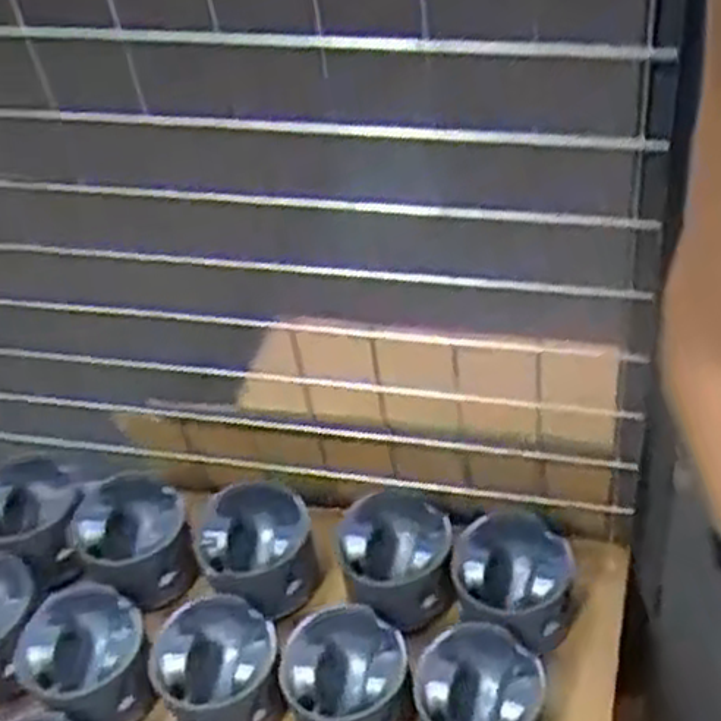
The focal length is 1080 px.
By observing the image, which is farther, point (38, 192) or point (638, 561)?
point (638, 561)

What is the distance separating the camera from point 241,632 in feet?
2.731

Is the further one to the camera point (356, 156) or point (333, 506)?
point (333, 506)

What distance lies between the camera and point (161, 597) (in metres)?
0.920

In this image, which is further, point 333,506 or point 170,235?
point 333,506

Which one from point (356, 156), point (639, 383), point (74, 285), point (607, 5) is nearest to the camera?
point (607, 5)

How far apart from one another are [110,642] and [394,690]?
21.9 centimetres

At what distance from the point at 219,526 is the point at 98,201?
11.58 inches

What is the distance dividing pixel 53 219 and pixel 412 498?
35.5 cm

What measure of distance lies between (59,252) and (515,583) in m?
0.426

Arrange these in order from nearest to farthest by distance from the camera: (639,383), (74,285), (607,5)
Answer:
(607,5), (639,383), (74,285)

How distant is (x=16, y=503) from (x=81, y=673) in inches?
7.14

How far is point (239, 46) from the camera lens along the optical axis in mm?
636

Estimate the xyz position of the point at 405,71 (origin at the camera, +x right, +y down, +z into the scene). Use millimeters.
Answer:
(25, -163, 610)

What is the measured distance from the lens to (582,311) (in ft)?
2.365

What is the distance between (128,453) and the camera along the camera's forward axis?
0.977 meters

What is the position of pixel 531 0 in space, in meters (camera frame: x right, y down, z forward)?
(0.089, -0.187, 0.559)

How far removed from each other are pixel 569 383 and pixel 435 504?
7.55 inches

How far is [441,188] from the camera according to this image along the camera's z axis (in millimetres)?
672

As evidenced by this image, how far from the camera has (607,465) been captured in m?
0.829

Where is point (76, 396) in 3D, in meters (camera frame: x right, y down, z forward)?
(-0.238, 0.030, 0.933)

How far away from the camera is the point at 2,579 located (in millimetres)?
882

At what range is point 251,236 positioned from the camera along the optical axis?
0.750m
